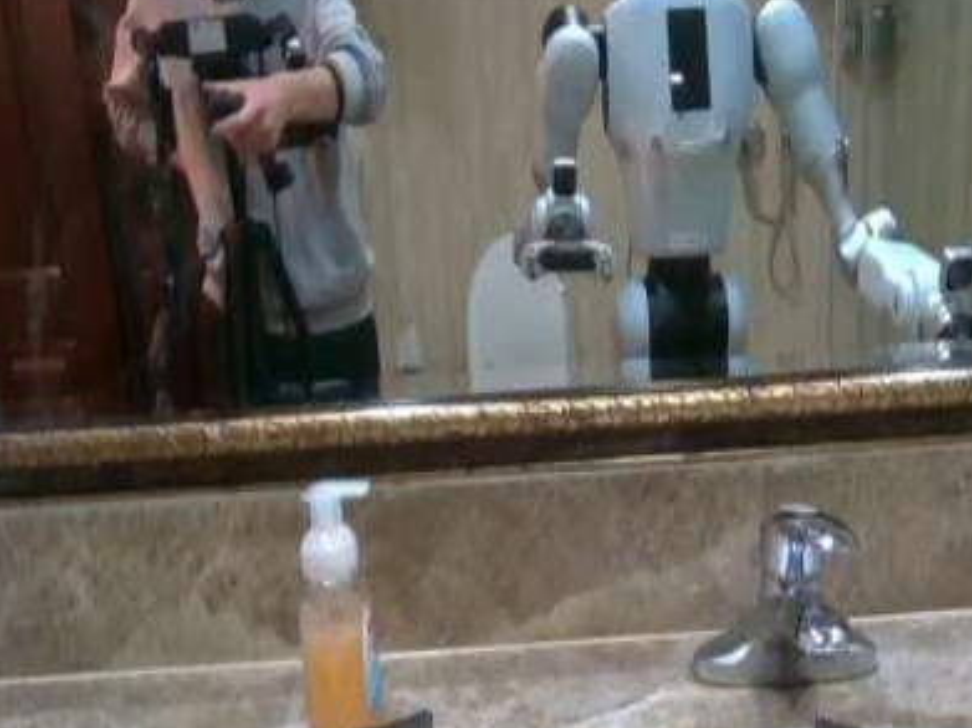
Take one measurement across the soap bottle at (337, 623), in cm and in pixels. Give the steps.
True size ≈ 4.5 cm
Edges: (303, 625), (370, 622)
Apparent size = √((370 - 303)² + (625 - 622)²) = 67 px
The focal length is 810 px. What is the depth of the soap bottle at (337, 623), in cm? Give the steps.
Depth = focal length · true size / apparent size = 810 · 4.5 / 67 = 54.4 cm
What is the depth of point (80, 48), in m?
1.655
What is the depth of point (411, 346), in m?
2.561
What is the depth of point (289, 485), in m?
0.645
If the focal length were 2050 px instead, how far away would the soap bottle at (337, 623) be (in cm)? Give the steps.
Depth = focal length · true size / apparent size = 2050 · 4.5 / 67 = 137.7 cm
